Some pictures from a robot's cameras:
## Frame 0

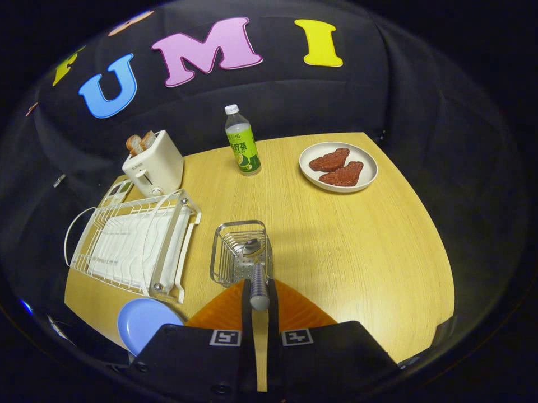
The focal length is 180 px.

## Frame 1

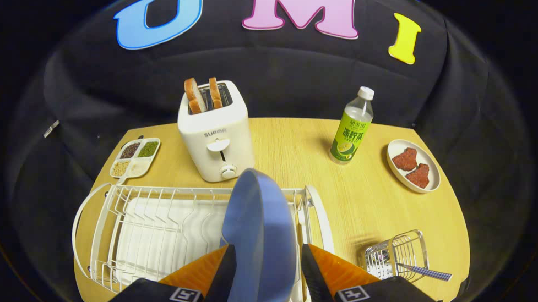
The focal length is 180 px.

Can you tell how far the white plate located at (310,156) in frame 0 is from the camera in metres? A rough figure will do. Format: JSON {"value_m": 0.48}
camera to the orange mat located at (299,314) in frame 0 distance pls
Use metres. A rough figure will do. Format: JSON {"value_m": 0.08}
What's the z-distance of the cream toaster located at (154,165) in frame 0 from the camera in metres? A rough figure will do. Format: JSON {"value_m": 0.40}
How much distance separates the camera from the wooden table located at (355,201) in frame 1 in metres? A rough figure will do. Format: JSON {"value_m": 0.33}
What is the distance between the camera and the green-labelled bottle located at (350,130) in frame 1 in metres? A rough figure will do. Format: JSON {"value_m": 0.34}
